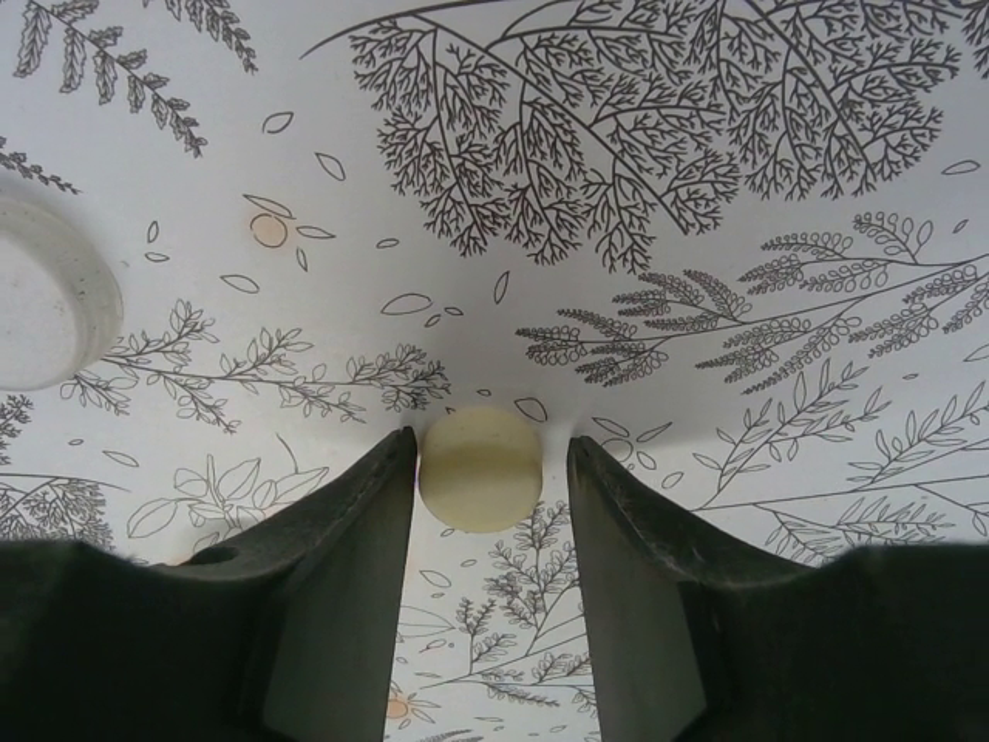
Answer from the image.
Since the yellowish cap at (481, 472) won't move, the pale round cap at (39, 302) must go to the right in the image to meet it.
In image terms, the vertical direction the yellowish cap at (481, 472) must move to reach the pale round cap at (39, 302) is up.
